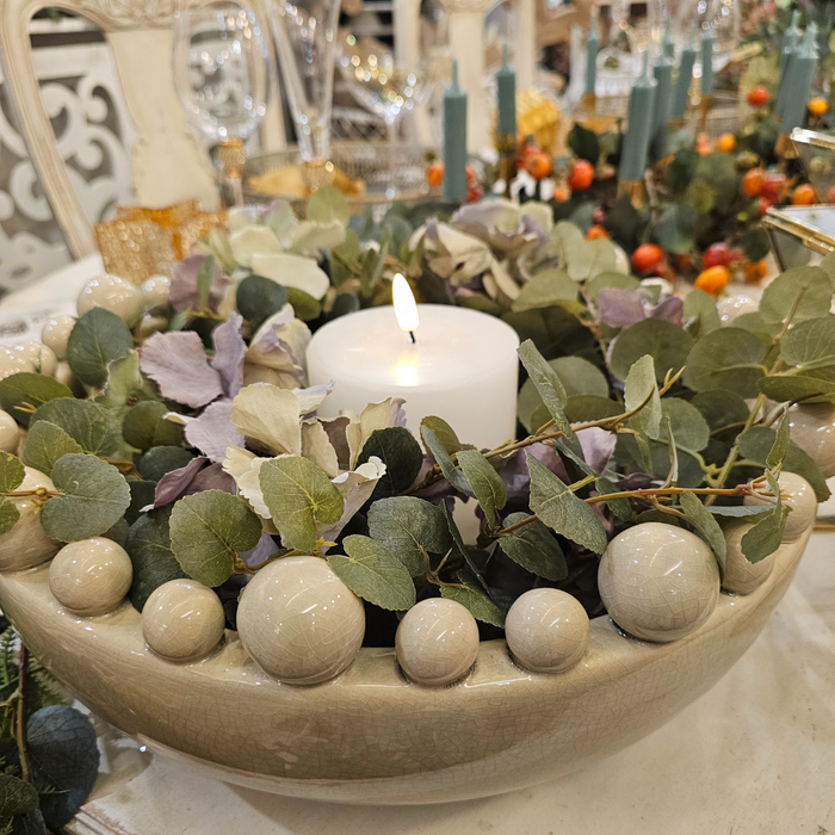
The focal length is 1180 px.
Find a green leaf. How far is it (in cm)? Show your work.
Location: (150, 555)
Edges: (140, 611), (155, 511)
Span in pixels = √((155 - 140)² + (611 - 511)²) = 101 px
Physical span ≈ 4.2 cm
Depth = focal length · physical span / span in pixels = 1180 · 4.2 / 101 = 49.1 cm
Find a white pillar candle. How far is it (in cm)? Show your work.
Location: (422, 369)
Edges: (308, 347), (515, 385)
Span in pixels = √((515 - 308)² + (385 - 347)²) = 210 px
Physical span ≈ 10.6 cm
Depth = focal length · physical span / span in pixels = 1180 · 10.6 / 210 = 59.6 cm
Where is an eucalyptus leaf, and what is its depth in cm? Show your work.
Location: (564, 508)
Edges: (526, 456), (602, 551)
Span in pixels = √((602 - 526)² + (551 - 456)²) = 122 px
Physical span ≈ 4.7 cm
Depth = focal length · physical span / span in pixels = 1180 · 4.7 / 122 = 45.5 cm
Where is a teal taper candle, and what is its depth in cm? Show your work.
Location: (455, 140)
Edges: (455, 61), (455, 199)
Span in pixels = 199 - 61 = 138 px
Physical span ≈ 11.2 cm
Depth = focal length · physical span / span in pixels = 1180 · 11.2 / 138 = 95.8 cm
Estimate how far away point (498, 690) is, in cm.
43.5
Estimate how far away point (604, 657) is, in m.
0.45
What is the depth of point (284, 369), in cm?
60.0
